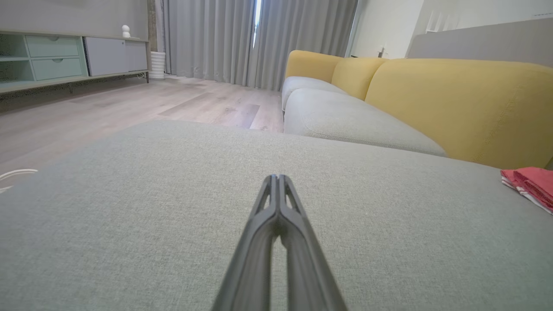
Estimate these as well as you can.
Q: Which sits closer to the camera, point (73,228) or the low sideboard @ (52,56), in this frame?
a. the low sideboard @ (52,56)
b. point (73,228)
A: b. point (73,228)
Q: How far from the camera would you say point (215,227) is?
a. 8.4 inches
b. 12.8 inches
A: a. 8.4 inches
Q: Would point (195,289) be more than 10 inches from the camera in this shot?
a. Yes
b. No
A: b. No
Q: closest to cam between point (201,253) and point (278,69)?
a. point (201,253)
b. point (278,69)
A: a. point (201,253)
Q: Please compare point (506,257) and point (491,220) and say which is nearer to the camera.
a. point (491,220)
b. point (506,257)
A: b. point (506,257)
